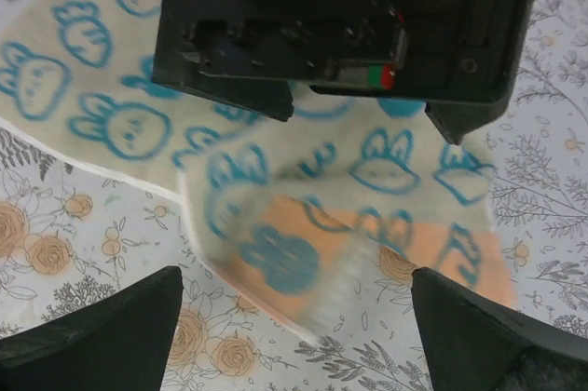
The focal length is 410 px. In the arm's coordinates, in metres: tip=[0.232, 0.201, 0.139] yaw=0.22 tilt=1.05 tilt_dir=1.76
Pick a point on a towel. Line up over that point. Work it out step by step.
Towel: at (334, 183)
Going straight down, the gripper lands at: (287, 284)
Gap right in the image ~ 0.033 m
Gap up in the image ~ 0.073 m
Image right, in the arm's axes = (cos(yaw), sin(yaw)) = (cos(0.22), sin(0.22)) = (0.976, 0.218)
Image up, in the arm's axes = (-sin(yaw), cos(yaw)) = (-0.218, 0.976)
Move = gap right * image right + gap up * image up = 0.033 * (0.976, 0.218) + 0.073 * (-0.218, 0.976) = (0.016, 0.078) m
Goal = tip + move = (0.232, 0.201) + (0.016, 0.078) = (0.248, 0.279) m
Length of the move = sqrt(0.016**2 + 0.078**2) = 0.080 m
Lined up before the move (within 0.02 m)? 0.080 >= 0.02, so no
